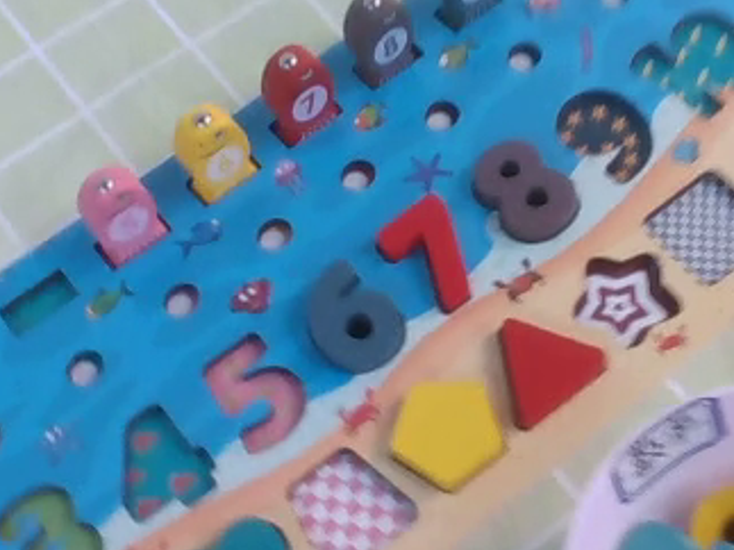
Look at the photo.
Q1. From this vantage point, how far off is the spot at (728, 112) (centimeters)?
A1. About 48.9 centimeters from the camera.

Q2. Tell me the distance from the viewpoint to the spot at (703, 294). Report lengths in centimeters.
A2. Estimated at 45.5 centimeters.

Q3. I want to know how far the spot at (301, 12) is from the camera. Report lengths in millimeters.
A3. Approximately 548 millimeters.

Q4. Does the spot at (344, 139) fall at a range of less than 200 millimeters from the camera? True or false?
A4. False

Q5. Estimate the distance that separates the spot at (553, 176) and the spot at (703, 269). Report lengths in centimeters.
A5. Approximately 6.1 centimeters.

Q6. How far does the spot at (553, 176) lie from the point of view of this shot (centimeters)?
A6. I'd estimate 47.8 centimeters.

